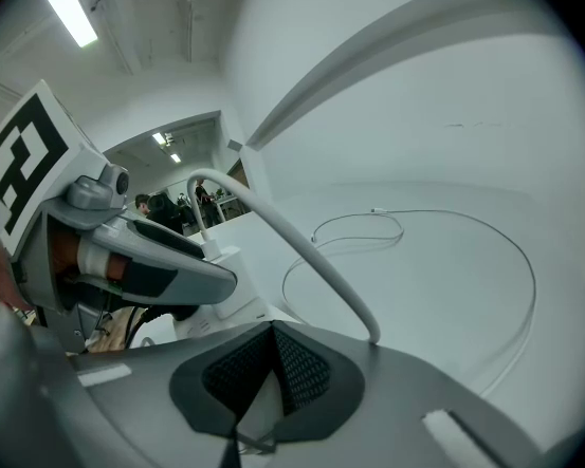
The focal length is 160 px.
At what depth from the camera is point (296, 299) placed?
178 mm

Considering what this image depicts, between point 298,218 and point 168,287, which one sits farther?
point 298,218

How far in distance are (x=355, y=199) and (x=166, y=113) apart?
2876 millimetres

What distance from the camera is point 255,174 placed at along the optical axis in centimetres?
242.4

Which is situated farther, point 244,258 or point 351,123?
point 351,123

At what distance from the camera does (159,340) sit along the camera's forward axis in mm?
134

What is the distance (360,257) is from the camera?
8.83 inches

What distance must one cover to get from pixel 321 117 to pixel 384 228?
1164 millimetres

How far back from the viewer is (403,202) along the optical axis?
40.1cm

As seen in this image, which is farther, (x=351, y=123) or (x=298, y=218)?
(x=351, y=123)

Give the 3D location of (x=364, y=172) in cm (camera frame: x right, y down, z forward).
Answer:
(46.4, -39.5, 96.2)

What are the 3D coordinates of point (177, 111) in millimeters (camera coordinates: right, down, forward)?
(-1660, -1883, 1700)

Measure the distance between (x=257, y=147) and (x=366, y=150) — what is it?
6.222 ft

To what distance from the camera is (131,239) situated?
0.061 m

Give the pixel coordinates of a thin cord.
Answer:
(534, 291)

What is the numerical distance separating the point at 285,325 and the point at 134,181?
20.874 ft

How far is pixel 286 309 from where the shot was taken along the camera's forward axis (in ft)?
0.545

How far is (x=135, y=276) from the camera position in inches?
2.27
